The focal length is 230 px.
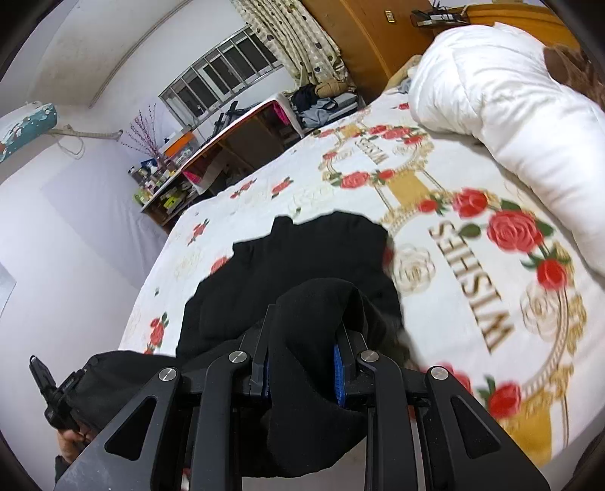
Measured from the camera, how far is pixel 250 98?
1.65 meters

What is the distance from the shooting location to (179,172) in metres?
1.61

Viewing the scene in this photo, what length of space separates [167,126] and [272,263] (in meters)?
2.08

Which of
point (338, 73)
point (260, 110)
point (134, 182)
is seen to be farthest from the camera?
point (134, 182)

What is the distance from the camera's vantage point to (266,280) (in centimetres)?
48.9

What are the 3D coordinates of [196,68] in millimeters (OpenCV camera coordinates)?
(-931, -1662, 1422)

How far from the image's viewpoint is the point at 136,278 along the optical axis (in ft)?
4.96

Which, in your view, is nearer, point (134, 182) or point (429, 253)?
point (429, 253)

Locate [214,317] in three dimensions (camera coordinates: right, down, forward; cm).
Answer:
(-19.0, 14.0, 47.2)

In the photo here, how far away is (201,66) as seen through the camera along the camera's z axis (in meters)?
1.42

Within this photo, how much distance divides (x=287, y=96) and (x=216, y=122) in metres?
0.64

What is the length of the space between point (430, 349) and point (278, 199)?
0.71m

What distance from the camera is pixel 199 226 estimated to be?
115.7 cm

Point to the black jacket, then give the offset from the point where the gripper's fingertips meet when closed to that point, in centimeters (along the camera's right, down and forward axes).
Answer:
(309,253), offset (1.7, -3.8, 35.4)

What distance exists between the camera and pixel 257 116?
1.27 meters

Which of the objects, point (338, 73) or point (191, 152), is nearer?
point (338, 73)

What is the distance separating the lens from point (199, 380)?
0.221ft

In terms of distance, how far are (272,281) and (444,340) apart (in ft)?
1.12
